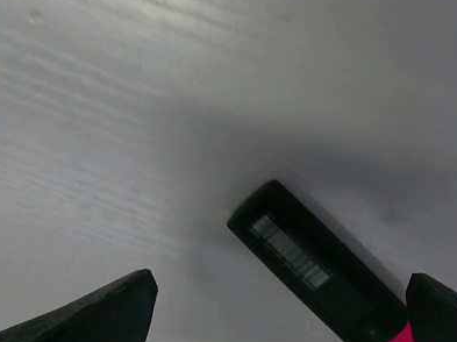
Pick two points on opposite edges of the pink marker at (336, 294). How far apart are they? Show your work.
Physical size ≈ 2.5 cm
Endpoints: (317, 314), (365, 265)
Size in the image = √((365 − 317)² + (314 − 265)²) = 69 px
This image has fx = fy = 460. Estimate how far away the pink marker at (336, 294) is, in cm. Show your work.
Depth = focal length × physical size ÷ size in the image = 460 × 2.5 ÷ 69 = 16.7 cm
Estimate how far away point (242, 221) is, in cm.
15.3
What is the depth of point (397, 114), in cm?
14.9
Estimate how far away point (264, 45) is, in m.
0.139
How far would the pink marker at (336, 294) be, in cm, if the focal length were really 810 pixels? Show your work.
Depth = focal length × physical size ÷ size in the image = 810 × 2.5 ÷ 69 = 29.3 cm
